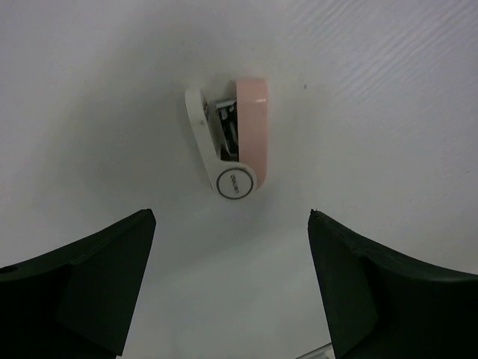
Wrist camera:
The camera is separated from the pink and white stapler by 6.2 inches.
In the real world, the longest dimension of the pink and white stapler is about 2.2 inches.
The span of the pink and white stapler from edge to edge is 1.4 inches.
